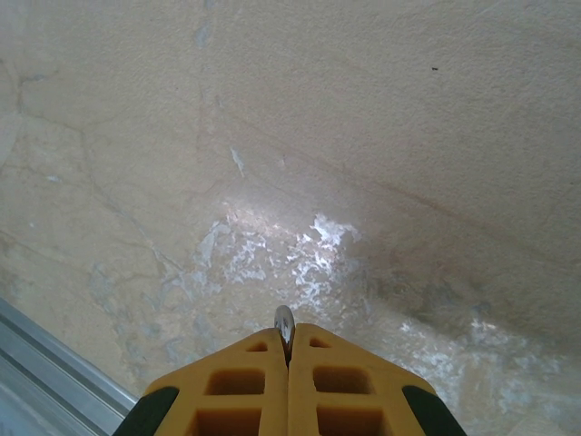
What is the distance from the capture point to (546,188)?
0.09 m

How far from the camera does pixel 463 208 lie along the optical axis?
0.330ft

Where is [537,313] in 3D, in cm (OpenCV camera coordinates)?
(6.9, 2.7, 9.9)

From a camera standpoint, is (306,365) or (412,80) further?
(412,80)

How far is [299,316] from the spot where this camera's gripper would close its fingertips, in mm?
39

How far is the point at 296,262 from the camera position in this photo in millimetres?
128

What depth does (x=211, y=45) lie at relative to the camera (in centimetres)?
12.3

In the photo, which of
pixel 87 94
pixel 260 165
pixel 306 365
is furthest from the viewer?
pixel 87 94

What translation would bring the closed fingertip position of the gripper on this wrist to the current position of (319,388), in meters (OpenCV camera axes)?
(0.005, 0.000, -0.020)

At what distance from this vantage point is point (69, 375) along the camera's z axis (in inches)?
8.41

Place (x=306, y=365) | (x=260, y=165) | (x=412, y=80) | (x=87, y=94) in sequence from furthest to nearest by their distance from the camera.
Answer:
(x=87, y=94) > (x=260, y=165) > (x=412, y=80) > (x=306, y=365)

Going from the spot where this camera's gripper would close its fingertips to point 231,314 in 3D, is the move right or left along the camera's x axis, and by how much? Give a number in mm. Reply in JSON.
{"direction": "left", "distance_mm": 26}

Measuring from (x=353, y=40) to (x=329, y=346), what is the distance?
0.09m

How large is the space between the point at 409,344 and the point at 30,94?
201mm

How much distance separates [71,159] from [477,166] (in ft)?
0.56

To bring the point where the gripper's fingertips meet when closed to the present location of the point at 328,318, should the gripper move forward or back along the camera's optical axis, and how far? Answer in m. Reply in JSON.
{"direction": "forward", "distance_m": 0.034}

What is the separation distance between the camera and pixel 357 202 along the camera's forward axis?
0.372 ft

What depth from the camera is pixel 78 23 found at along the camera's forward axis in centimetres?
14.6

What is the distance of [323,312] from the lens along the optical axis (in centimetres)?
12.8

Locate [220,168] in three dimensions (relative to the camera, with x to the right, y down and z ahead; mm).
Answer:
(-27, -18, 133)

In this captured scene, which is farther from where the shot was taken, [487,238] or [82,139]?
[82,139]

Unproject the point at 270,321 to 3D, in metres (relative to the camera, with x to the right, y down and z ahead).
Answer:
(-0.008, 0.041, 0.138)

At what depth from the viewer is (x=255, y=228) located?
132 mm

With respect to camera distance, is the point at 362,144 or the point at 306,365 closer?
the point at 306,365

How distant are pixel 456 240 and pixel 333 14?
0.08 m

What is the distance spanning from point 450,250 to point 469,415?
5.6 centimetres

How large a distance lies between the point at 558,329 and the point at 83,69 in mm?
196
